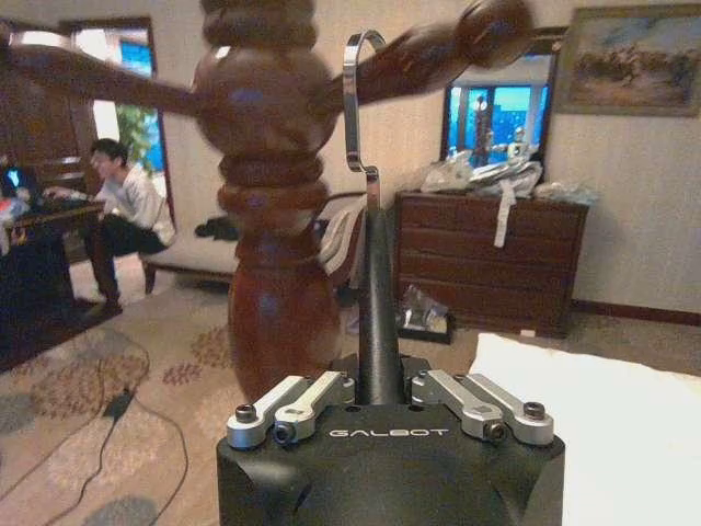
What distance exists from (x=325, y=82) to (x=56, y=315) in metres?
3.331

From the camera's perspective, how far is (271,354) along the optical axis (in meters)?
0.291

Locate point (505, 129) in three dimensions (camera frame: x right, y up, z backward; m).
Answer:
(1.063, 0.965, -2.986)

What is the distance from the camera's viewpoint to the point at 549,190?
267.8 cm

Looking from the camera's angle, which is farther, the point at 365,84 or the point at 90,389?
the point at 90,389

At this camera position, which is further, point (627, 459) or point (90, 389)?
point (90, 389)

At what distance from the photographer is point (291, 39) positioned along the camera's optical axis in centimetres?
24.4

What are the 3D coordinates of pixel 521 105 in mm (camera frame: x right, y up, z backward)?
(1150, 1106, -2912)

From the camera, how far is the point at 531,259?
2.748 m

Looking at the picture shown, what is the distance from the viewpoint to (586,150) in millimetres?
2926

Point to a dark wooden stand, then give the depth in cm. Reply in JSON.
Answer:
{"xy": [268, 208], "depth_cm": 26.4}

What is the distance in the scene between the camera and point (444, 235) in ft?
9.376

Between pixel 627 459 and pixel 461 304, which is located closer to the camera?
pixel 627 459

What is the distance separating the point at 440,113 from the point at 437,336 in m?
1.582

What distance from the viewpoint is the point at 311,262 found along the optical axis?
0.974ft

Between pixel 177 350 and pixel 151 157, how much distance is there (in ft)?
8.306

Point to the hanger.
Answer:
(378, 296)

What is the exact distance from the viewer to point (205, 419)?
2.032m

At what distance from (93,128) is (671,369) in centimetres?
498.3
